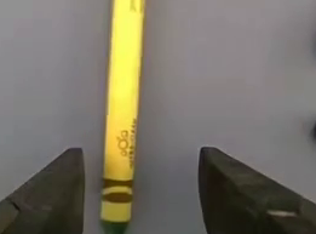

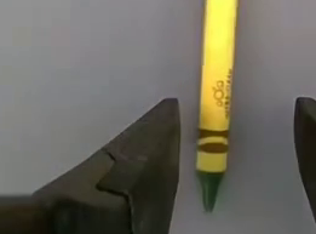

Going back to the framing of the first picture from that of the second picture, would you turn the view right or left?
Right.
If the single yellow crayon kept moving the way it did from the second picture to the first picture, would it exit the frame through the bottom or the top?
The bottom.
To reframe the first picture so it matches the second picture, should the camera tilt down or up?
Down.
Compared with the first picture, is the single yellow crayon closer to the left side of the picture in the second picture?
No.
